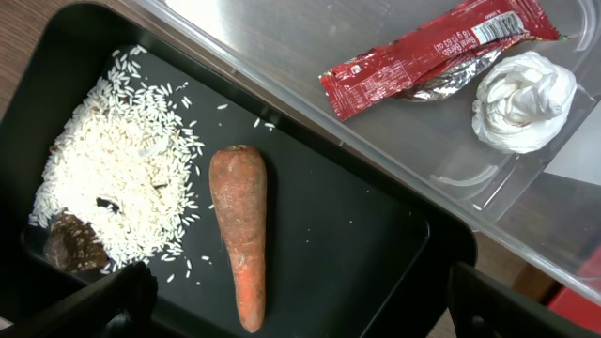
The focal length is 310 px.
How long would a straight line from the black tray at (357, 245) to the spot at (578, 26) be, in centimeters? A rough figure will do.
roughly 20 cm
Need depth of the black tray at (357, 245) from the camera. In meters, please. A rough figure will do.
roughly 0.22 m
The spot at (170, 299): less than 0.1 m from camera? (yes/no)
no
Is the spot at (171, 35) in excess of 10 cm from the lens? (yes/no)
yes
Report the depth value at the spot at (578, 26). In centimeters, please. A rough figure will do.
roughly 19 cm
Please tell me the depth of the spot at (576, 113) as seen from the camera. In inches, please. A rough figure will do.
roughly 7 in
